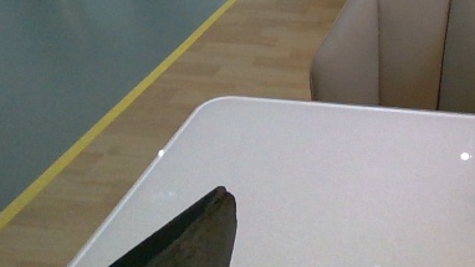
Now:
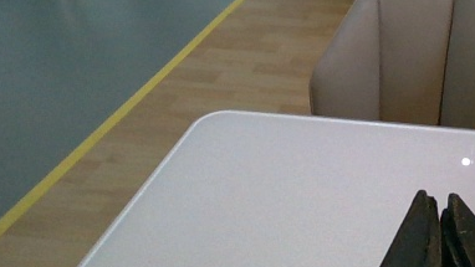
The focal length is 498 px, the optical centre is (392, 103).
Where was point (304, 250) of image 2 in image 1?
[305, 227]
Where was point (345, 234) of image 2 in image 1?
[345, 212]
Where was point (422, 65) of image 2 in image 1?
[420, 52]
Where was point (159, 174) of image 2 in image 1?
[164, 157]
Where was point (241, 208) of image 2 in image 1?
[244, 188]
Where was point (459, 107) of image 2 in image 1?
[457, 94]
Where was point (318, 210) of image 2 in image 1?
[320, 190]
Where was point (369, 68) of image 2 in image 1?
[369, 56]
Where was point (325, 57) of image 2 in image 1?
[325, 45]
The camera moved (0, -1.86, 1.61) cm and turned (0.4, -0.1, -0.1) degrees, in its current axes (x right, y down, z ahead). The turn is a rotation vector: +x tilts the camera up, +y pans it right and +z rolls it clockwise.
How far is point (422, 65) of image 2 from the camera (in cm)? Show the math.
Match in image 1: (420, 52)
Lens distortion: small
Corrected for the turn = (420, 52) rotated by (-0.4, 0.1, 0.1) degrees = (421, 56)
Parallax in y = 56 - 65 = -9 px, too small to triangulate
Depth by eye ≈ 89.2 cm
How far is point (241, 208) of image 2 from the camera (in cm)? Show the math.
Match in image 1: (244, 188)
Lens distortion: small
Corrected for the turn = (244, 188) rotated by (-0.4, 0.1, 0.1) degrees = (245, 191)
Parallax in y = 191 - 208 = -17 px
Pixels from centre = 191 - 103 = 88 px
Depth = (focal length * move down - pixels from centre * move ahead) / parallax = (498 * (-1.86) - 88 * 1.61) / (-17) = (-926.28 - 141.68) / (-17) = -1067.96 / (-17) = 62.8 cm
